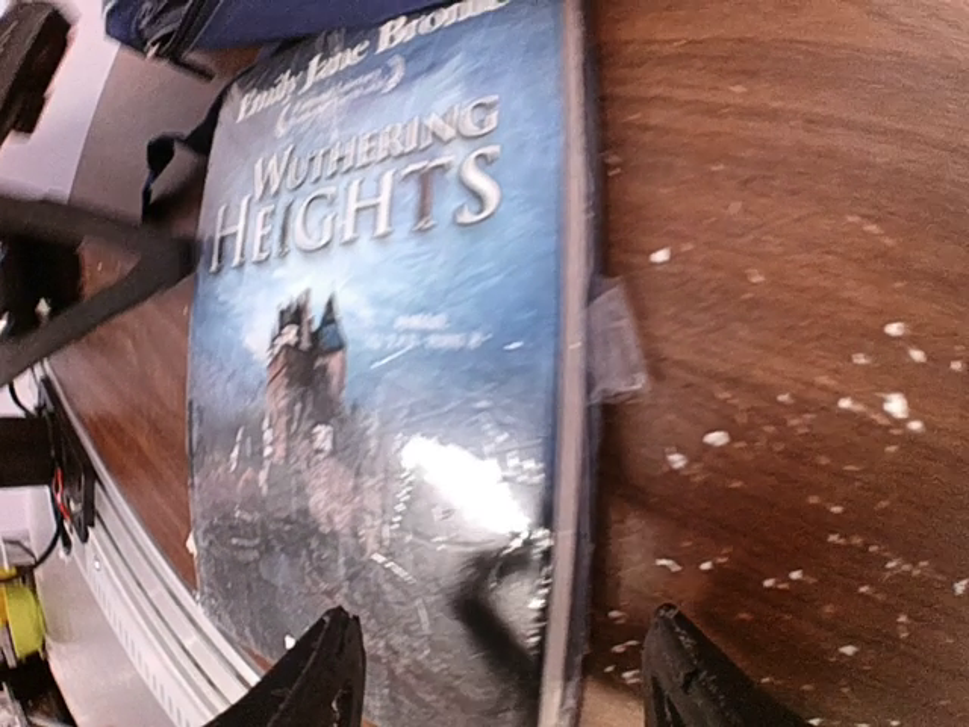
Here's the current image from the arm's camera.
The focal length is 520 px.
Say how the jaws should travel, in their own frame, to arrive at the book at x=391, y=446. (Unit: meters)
left: 0.025 metres, then up: 0.022 metres, then forward: 0.037 metres
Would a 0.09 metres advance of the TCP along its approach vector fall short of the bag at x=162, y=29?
yes
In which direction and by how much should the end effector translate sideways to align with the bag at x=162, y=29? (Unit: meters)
left: 0.146 metres
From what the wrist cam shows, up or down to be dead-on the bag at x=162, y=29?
up
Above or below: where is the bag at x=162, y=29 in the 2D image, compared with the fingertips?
above
